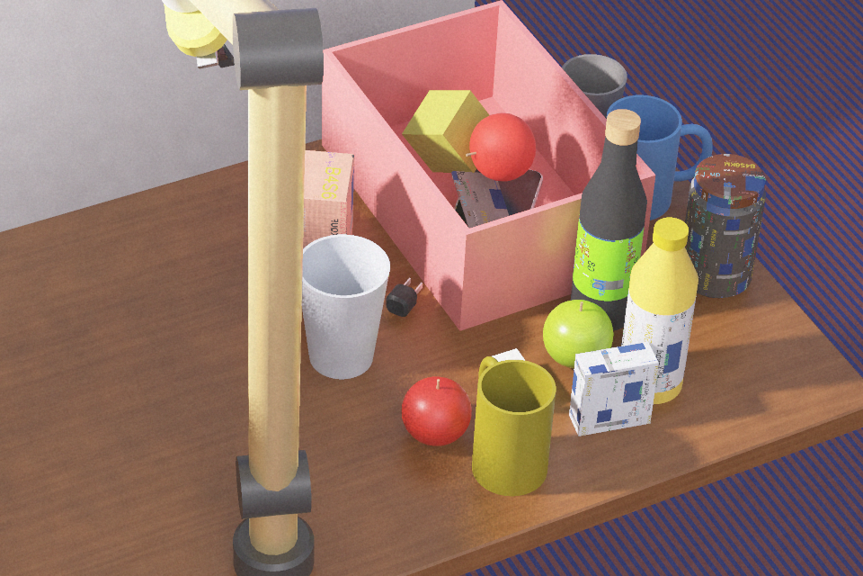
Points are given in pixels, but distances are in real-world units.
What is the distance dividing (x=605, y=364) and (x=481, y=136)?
0.300 m

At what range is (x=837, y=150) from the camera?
3670mm

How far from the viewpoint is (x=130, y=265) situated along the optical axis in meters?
2.370

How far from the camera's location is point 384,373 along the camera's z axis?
7.467ft

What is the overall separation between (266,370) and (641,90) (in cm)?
194.2

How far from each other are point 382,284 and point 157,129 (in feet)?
2.116

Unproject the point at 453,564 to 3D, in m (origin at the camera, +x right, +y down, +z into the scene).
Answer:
(0.019, 0.237, 2.124)

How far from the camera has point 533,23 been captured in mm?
3869

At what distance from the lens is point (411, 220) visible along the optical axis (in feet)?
7.713

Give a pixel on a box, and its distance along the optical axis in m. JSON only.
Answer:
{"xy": [613, 388], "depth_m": 2.196}

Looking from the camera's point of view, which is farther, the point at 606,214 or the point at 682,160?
the point at 682,160

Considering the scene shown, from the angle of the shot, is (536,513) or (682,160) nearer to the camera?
(536,513)

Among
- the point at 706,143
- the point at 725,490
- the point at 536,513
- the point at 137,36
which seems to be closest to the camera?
the point at 536,513

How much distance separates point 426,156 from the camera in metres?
2.431

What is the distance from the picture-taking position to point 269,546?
2058 mm

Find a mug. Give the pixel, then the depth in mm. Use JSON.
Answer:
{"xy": [512, 426], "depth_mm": 2111}

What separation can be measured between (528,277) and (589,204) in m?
0.114

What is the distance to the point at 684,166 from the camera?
11.903 ft

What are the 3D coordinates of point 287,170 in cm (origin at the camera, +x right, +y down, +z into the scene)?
(-10.1, -8.3, 174.6)
